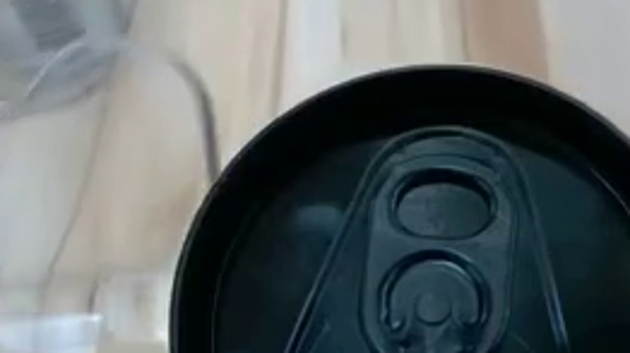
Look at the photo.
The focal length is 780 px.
Relative to the camera, the spot at pixel (535, 195) sits at a depth of 3.4 in.
Between the spot at pixel (171, 226) and the spot at pixel (280, 267), the one closer to the camera is the spot at pixel (280, 267).
The depth of the spot at pixel (359, 303) is 3.2 in.
In camera coordinates, the spot at pixel (188, 18) has a depth of 13.9 in.
The distance of the spot at pixel (359, 303) from the spot at pixel (561, 322) is about 0.8 in.
The camera's distance to the spot at pixel (8, 346) is greater than its distance to the spot at pixel (561, 322) by 7.5 in.
